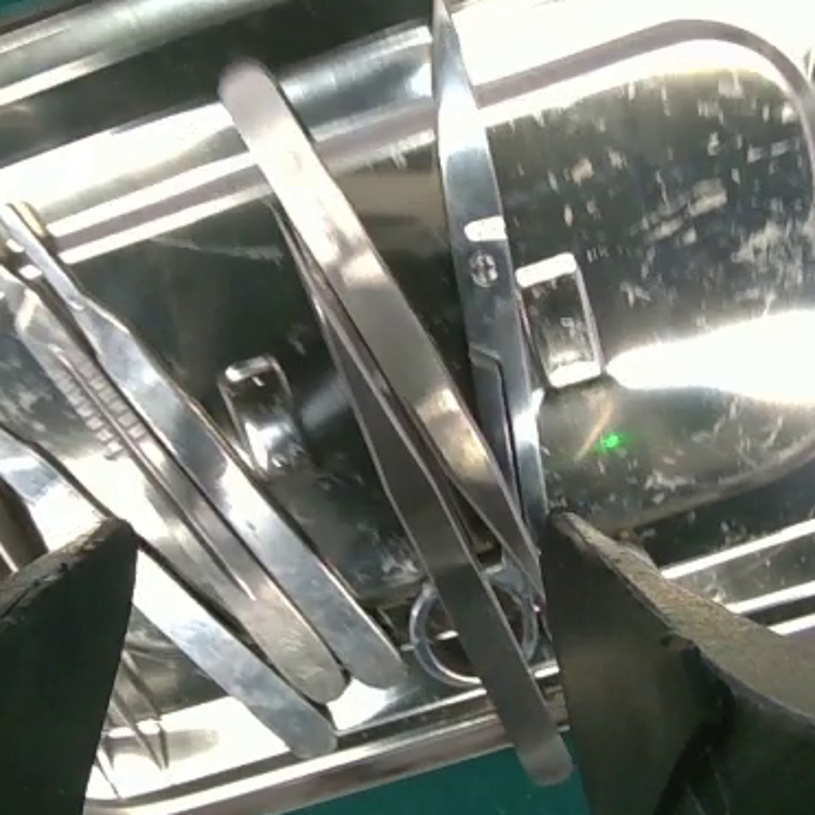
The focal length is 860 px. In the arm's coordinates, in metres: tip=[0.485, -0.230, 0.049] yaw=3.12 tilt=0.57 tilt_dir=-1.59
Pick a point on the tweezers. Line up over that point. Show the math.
Tweezers: pixel (351, 380)
Where the gripper would land: (344, 474)
Gap right in the image ≈ 0.001 m
Gap up in the image ≈ 0.020 m
Image right, in the arm's axes = (cos(yaw), sin(yaw)) = (cos(3.12), sin(3.12)) = (-1.000, 0.022)
Image up, in the arm's axes = (-sin(yaw), cos(yaw)) = (-0.022, -1.000)
Move = gap right * image right + gap up * image up = 0.001 * (-1.000, 0.022) + 0.020 * (-0.022, -1.000) = (-0.001, -0.020) m
Target = tip + move = (0.485, -0.230) + (-0.001, -0.020) = (0.484, -0.250) m
Length of the move = sqrt((-0.001)^2 + (-0.020)^2) = 0.02002 m
Lined up to begin with (within 0.02 m)? 0.02002 >= 0.02, so no
